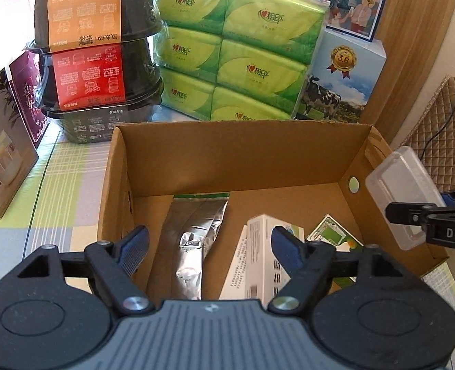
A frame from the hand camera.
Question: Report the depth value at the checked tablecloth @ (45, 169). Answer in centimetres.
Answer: Approx. 34.1cm

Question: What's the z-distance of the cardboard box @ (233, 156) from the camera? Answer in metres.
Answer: Approx. 0.309m

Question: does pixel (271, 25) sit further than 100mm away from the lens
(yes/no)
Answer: Yes

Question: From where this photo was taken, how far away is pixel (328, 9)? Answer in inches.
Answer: Approx. 10.2in

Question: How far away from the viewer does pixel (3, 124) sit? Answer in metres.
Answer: Approx. 0.244m

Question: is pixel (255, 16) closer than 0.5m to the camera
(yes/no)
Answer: Yes

